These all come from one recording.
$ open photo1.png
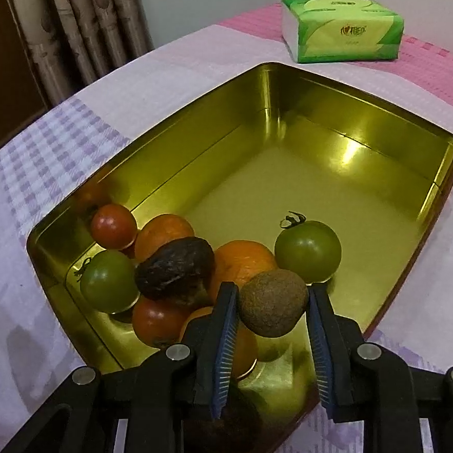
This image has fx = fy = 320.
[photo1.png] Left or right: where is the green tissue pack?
right

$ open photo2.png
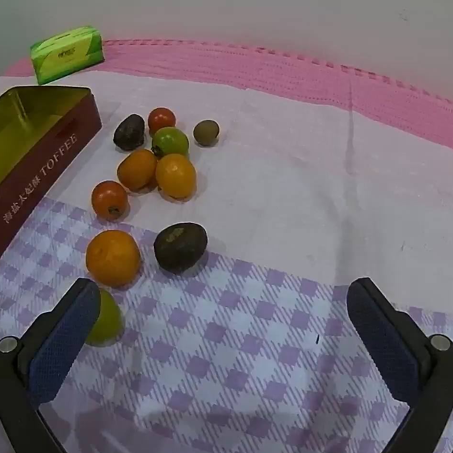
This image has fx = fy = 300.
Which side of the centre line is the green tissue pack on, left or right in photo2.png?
left

